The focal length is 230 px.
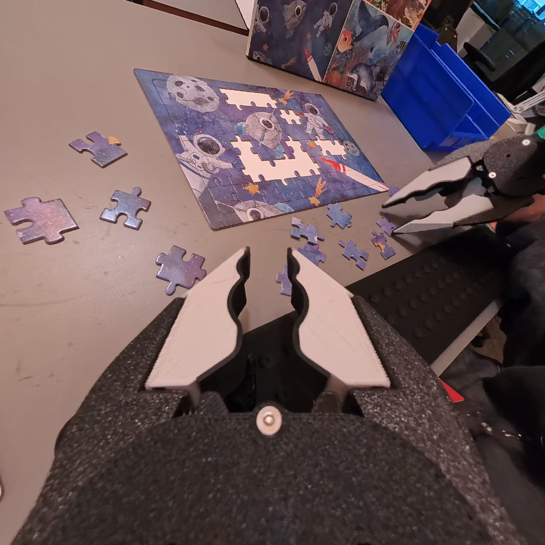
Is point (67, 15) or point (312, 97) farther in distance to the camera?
point (312, 97)

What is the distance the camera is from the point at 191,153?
23.5cm

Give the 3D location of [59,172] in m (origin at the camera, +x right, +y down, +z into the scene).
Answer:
(-0.164, -0.077, 0.176)

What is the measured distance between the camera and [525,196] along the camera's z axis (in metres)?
0.246

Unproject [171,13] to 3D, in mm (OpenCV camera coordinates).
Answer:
(-145, -373, 329)

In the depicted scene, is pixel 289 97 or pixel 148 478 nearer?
pixel 148 478

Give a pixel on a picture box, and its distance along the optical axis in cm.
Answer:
[330, 38], 38.2 cm

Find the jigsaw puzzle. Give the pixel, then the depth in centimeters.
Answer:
(259, 147), 28.0 centimeters

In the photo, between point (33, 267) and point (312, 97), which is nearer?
point (33, 267)

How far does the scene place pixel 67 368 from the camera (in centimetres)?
13.3

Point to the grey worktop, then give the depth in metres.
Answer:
(73,295), 0.148 metres

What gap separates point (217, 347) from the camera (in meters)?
0.073

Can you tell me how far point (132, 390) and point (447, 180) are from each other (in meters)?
0.364

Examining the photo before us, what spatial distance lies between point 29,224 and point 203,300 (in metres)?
0.157

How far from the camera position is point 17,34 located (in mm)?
211

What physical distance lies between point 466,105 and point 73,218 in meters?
0.602

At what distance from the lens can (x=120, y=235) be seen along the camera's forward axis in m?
0.175

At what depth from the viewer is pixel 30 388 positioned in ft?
0.407

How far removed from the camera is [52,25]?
231 mm

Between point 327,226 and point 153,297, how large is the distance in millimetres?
198

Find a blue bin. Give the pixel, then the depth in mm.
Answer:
(442, 88), 427 mm
